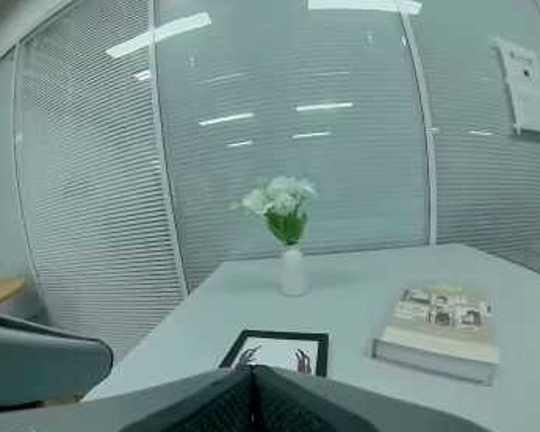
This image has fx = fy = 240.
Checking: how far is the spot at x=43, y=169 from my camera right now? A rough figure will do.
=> 1007 mm.
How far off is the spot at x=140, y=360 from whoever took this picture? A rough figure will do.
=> 312 mm.
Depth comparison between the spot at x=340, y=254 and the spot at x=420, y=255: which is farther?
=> The spot at x=340, y=254.
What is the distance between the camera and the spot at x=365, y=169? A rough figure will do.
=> 893 mm.
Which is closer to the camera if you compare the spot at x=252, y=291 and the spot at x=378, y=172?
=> The spot at x=252, y=291.
